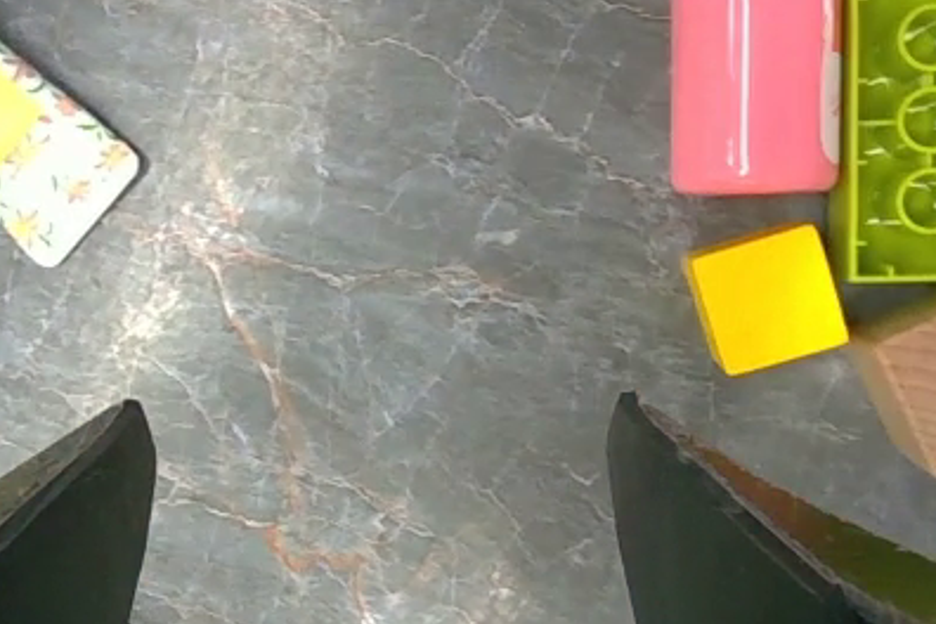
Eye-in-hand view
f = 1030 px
Tell me the distance from the viewpoint to the yellow block seen at column 759, row 277. Use centimetres. 20.4 centimetres
Tell me the distance from the viewpoint to the green brick seen at column 927, row 199. Use centimetres. 20.4 centimetres
Ignore everything else; how wide is the yellow block seen at column 759, row 277 (centimetres)? 2.6 centimetres
